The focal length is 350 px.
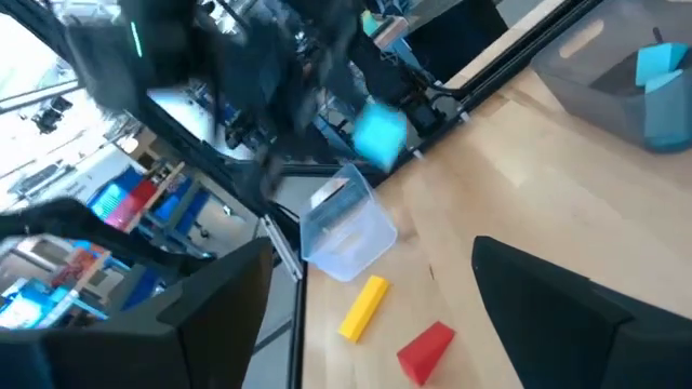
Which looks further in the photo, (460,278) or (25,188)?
(25,188)

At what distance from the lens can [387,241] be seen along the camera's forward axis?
0.532 m

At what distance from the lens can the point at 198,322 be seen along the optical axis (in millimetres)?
62

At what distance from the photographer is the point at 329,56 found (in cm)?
27.9

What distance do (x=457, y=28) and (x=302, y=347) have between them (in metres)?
2.330

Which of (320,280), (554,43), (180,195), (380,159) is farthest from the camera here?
(180,195)

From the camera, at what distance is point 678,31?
0.386 meters

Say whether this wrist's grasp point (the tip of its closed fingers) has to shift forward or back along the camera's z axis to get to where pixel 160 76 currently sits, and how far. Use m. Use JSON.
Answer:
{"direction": "forward", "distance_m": 0.143}

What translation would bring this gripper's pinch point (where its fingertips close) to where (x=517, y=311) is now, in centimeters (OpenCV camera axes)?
(3.1, 1.0, -2.6)

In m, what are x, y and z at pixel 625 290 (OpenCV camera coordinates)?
(0.225, 0.078, 0.276)

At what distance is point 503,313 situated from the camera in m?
0.089

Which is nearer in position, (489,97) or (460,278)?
(460,278)

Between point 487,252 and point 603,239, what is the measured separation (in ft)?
0.966

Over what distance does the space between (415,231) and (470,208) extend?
8.8cm

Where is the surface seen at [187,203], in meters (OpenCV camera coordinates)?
(-1.758, 0.127, 3.890)

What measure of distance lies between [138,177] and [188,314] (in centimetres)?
421.1

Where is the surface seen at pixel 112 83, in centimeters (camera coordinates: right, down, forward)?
(-16.1, -7.5, 23.9)

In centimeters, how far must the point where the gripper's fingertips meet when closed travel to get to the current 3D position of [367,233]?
41.2

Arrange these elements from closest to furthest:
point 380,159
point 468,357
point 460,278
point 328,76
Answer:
point 380,159 < point 328,76 < point 468,357 < point 460,278

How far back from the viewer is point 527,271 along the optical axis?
78mm

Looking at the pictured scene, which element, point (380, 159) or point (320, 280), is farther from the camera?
point (320, 280)

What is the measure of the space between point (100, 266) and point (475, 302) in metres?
3.465

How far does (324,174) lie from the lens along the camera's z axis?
0.682 m

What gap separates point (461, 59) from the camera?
2387 millimetres

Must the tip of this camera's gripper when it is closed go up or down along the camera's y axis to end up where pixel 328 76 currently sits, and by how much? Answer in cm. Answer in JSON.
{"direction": "up", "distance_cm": 11.2}

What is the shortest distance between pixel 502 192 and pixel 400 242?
159mm

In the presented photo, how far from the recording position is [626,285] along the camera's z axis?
277mm
